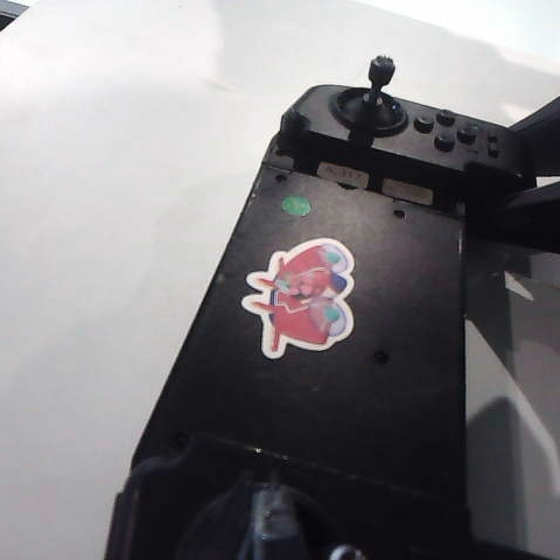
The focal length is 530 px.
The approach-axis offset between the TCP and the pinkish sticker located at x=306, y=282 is 78 millimetres.
